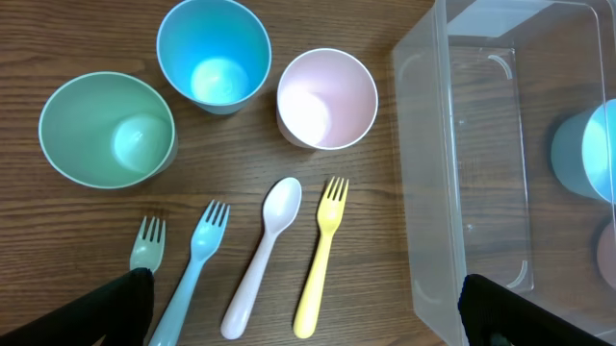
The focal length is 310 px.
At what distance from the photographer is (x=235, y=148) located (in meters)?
0.297

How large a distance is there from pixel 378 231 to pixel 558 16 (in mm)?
270

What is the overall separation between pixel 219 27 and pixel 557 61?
336mm

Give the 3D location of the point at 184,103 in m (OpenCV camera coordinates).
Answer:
(-0.115, -0.065, 0.287)

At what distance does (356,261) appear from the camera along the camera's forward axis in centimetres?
32.2

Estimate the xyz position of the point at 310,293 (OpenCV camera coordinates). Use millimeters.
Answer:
(1, 115, 301)

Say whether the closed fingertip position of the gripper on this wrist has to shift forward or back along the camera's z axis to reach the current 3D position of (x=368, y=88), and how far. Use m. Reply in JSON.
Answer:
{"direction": "forward", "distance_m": 0.150}

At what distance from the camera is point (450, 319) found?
0.857 ft

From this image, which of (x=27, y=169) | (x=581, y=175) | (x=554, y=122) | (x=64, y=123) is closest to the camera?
(x=64, y=123)

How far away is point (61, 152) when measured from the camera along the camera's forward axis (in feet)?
0.655

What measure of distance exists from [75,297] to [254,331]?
0.158m

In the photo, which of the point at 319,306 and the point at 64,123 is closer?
the point at 64,123

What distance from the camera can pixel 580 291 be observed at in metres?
0.322

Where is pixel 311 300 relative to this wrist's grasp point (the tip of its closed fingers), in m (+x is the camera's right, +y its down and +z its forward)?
(0.003, 0.088, 0.206)

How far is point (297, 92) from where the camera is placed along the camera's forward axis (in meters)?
0.296

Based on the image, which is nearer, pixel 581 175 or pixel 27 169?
pixel 27 169

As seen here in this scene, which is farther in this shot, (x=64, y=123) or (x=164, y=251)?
(x=164, y=251)

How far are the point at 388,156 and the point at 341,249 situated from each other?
0.359ft

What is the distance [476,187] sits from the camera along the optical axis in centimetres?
35.6

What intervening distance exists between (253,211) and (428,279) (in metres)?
0.176

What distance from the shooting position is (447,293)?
0.260 meters

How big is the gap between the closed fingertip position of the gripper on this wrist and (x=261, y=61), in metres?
0.197

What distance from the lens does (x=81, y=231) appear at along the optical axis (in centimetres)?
26.7

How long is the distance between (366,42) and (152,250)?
0.291 meters

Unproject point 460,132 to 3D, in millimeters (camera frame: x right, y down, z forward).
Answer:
(171, -48, 352)

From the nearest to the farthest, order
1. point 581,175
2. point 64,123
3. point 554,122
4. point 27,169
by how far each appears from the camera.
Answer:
point 64,123, point 27,169, point 581,175, point 554,122

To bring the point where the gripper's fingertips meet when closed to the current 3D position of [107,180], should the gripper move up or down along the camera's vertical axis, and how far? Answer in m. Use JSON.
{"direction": "up", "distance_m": 0.029}
